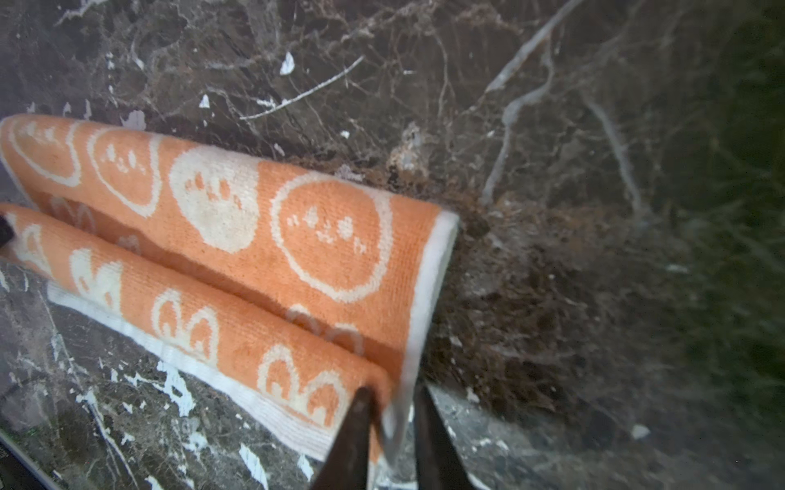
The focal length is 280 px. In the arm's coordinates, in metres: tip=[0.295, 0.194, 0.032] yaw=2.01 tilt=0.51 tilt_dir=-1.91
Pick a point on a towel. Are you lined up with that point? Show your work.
Towel: at (268, 271)
Where the gripper would land: (387, 402)
Gap right in the image ~ -0.054 m
Gap up in the image ~ 0.039 m
Image right, in the arm's axes = (cos(yaw), sin(yaw)) = (cos(2.01), sin(2.01)) = (-0.425, 0.905)
Image up, in the arm's axes = (-sin(yaw), cos(yaw)) = (-0.905, -0.425)
Move = gap right * image right + gap up * image up = -0.054 * (-0.425, 0.905) + 0.039 * (-0.905, -0.425) = (-0.012, -0.065) m
Target = tip + move = (0.295, 0.194) + (-0.012, -0.065) = (0.283, 0.129) m
Length of the move = sqrt((-0.012)**2 + (-0.065)**2) = 0.066 m
Lined up (within 0.02 m)? 0.066 >= 0.02, so no
